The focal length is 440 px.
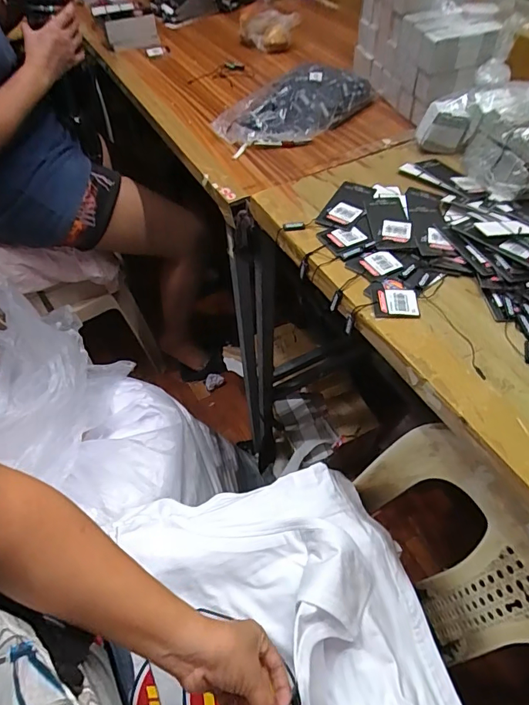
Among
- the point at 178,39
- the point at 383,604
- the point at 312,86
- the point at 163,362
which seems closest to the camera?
the point at 383,604

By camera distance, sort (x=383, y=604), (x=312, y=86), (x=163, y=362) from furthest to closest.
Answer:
(x=163, y=362)
(x=312, y=86)
(x=383, y=604)

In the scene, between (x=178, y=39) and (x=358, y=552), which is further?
(x=178, y=39)

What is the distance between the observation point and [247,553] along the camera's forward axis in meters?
0.552

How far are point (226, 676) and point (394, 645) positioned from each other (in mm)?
265

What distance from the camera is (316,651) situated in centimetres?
45.8

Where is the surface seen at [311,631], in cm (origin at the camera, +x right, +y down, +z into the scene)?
(5.0, 29.6, 46.8)

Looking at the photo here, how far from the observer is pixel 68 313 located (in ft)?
3.218

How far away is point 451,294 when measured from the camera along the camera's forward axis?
508 mm

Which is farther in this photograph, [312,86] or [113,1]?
[113,1]

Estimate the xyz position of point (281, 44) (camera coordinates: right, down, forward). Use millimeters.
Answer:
(37, -673, 977)

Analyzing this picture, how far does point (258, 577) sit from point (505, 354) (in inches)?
15.18

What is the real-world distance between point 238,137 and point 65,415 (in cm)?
58.1

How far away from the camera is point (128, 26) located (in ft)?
3.333

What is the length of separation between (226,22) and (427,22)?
0.656 m

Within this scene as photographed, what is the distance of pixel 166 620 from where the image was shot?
1.081ft

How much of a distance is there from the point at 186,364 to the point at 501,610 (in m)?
1.116

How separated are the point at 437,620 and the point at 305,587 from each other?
304 mm

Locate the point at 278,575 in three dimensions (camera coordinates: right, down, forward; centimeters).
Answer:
(1.7, 27.4, 54.2)

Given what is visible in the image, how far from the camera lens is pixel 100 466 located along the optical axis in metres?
0.795

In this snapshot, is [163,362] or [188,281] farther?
[163,362]

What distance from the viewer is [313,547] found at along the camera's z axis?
1.751 ft

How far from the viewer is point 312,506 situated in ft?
1.887
